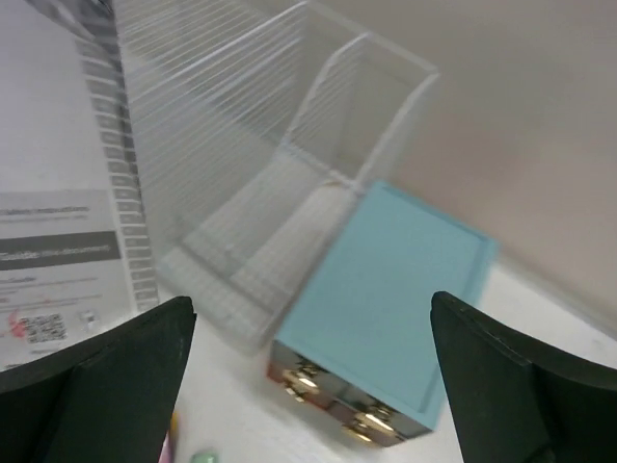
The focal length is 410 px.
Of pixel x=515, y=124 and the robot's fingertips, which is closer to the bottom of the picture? The robot's fingertips are nearer the bottom of the picture than pixel x=515, y=124.
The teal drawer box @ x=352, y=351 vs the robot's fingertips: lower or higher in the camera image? The teal drawer box @ x=352, y=351 is lower in the camera image.
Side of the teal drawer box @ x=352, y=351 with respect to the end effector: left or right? That's right.
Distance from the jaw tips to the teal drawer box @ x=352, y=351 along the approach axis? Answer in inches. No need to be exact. Around 4 in to go.
